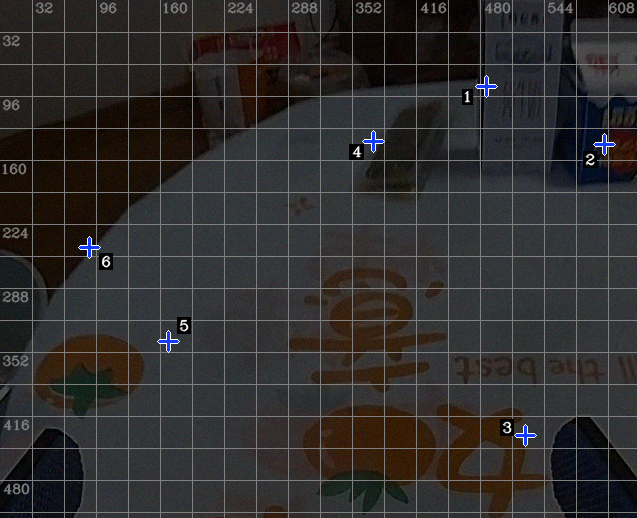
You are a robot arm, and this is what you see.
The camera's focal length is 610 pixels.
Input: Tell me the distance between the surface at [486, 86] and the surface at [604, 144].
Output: 9.3 cm
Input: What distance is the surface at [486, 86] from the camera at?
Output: 39.5 cm
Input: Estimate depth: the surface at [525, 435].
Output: 25.6 cm
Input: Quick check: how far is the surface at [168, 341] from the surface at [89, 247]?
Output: 130.3 cm
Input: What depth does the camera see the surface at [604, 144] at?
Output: 38.9 cm
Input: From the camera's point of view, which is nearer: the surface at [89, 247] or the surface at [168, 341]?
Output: the surface at [168, 341]
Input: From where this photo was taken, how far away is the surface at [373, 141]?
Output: 47.0 cm
